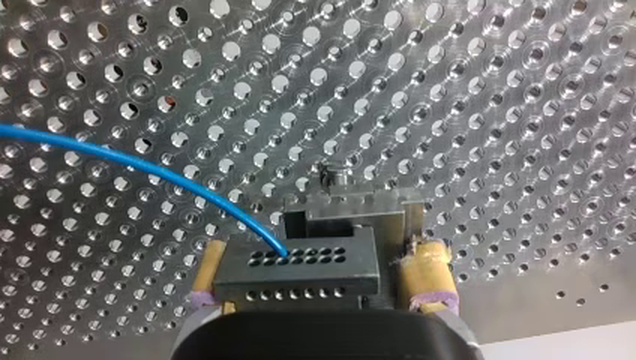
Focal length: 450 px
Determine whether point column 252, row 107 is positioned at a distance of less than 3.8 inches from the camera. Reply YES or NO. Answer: NO
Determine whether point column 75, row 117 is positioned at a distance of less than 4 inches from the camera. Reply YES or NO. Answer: NO
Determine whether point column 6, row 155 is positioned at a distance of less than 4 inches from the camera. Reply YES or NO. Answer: NO
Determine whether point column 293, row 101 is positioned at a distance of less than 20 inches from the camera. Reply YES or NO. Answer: YES
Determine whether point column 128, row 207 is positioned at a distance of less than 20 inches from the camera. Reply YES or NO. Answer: YES
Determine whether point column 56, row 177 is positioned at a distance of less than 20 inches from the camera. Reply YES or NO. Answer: YES
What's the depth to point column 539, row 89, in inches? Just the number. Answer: 9.4
